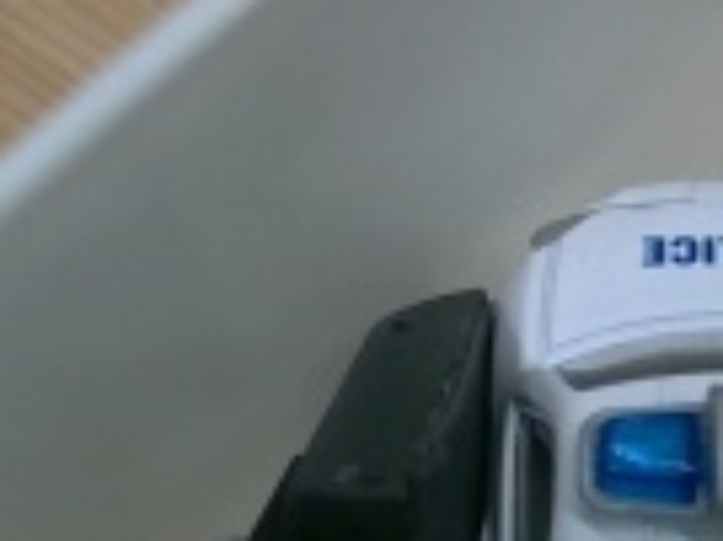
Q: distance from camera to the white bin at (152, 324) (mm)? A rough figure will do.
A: 90mm
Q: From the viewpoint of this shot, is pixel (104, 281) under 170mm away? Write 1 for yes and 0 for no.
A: 1
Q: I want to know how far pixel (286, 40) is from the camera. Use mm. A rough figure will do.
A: 85mm
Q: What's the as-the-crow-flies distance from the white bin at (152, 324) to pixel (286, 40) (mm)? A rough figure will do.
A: 23mm
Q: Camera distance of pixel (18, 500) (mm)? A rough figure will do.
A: 90mm
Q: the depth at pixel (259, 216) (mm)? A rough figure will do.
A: 92mm
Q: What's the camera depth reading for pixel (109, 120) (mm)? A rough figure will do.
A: 79mm
